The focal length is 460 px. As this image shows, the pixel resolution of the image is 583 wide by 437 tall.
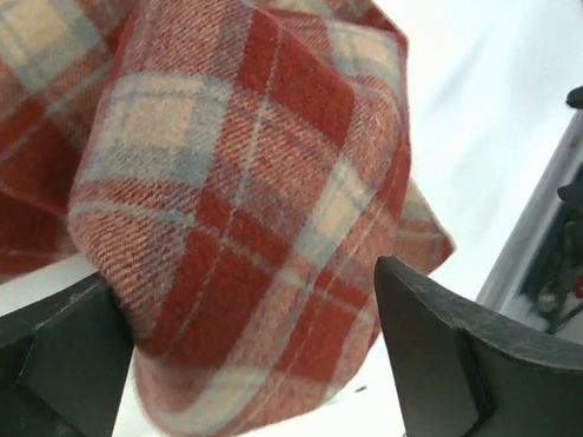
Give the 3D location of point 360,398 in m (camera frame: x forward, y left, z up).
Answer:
(0.381, -0.057, -0.148)

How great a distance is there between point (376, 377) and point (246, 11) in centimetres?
32.3

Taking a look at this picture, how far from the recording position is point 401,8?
39.8 cm

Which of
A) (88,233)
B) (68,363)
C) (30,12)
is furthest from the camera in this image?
(30,12)

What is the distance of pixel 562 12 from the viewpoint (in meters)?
0.54

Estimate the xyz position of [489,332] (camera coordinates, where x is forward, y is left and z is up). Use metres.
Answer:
(0.083, -0.035, -0.020)

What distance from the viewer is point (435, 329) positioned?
9.3cm

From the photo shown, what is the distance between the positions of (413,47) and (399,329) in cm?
34.8

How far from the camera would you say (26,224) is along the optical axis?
0.743 feet

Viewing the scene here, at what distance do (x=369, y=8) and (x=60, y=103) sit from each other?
16.2 centimetres

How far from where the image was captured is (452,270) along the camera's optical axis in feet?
1.45

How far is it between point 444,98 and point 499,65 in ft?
0.32

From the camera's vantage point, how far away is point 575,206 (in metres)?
0.30

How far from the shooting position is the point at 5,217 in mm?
221

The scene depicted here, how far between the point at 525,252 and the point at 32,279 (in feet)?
1.53

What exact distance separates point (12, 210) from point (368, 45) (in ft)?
0.62

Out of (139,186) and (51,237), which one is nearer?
(139,186)

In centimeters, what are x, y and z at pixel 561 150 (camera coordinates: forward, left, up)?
(54.1, -31.4, 8.0)

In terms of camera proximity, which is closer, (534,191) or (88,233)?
(88,233)

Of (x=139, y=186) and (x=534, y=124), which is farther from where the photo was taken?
(x=534, y=124)

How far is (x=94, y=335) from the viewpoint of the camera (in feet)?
0.35

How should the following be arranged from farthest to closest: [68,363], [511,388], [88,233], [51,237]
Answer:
[51,237]
[88,233]
[68,363]
[511,388]

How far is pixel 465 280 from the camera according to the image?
0.45 metres
